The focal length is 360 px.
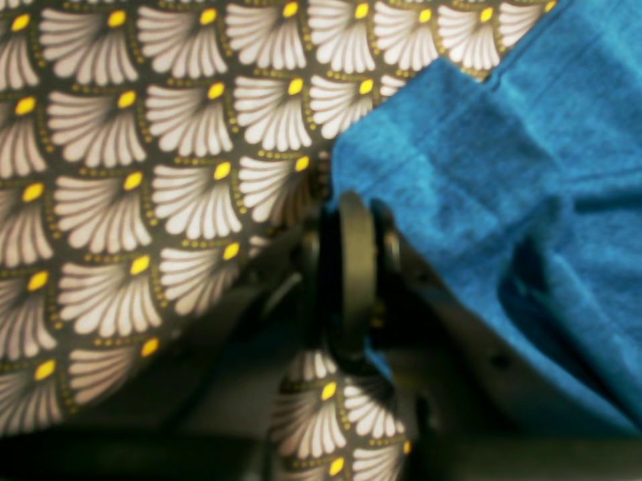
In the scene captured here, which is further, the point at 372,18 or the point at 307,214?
the point at 372,18

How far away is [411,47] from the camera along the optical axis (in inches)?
5.53

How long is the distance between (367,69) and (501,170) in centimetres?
6.4

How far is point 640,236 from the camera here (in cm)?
14.4

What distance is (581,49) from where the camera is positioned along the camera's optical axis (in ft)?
0.503

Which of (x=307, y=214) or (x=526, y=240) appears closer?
(x=307, y=214)

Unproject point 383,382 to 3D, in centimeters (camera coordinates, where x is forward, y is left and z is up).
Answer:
(13.4, -2.4, -5.3)

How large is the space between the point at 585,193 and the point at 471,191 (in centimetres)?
4.8

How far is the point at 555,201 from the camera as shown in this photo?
0.134 m

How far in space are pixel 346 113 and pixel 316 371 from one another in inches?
3.75

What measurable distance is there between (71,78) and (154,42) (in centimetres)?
2.8

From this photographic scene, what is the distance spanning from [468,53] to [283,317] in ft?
0.432

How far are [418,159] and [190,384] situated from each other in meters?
0.107

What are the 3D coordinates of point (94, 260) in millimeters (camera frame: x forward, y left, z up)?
(116, 70, -6)

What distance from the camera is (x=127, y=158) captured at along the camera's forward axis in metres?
0.119

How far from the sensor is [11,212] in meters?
0.113

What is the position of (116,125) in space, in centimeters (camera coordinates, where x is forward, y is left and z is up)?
(12.0, 6.5, 3.7)

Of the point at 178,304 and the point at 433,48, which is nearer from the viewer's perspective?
the point at 178,304

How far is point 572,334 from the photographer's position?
130mm

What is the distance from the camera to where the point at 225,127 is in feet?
0.412

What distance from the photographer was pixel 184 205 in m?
0.122
